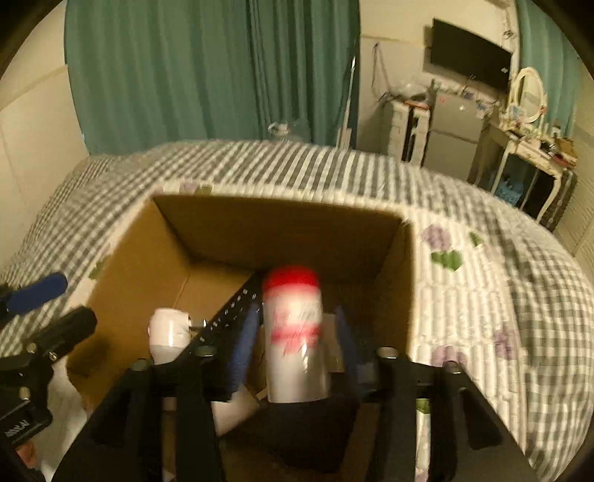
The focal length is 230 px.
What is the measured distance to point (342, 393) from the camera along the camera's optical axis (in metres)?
0.146

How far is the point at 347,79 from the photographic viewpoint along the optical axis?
4.846ft

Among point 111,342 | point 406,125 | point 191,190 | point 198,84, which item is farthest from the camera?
point 406,125

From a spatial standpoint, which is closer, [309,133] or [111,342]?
[111,342]

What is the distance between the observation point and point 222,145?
0.446m

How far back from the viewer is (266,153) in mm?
403

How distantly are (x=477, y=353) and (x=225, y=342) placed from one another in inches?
8.80

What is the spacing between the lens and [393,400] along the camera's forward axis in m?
0.052

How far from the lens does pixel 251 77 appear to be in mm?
1574

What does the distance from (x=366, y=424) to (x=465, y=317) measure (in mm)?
157

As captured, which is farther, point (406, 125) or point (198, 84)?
point (406, 125)

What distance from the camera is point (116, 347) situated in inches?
5.70

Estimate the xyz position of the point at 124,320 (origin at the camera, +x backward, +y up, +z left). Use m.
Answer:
(-0.158, -0.065, 0.157)

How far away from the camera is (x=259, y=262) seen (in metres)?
0.231

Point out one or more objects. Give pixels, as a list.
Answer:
- red cap (291, 277)

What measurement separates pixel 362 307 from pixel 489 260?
191mm

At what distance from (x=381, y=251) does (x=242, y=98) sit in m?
1.942

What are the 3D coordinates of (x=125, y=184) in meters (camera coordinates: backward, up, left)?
(-0.321, 0.119, 0.315)
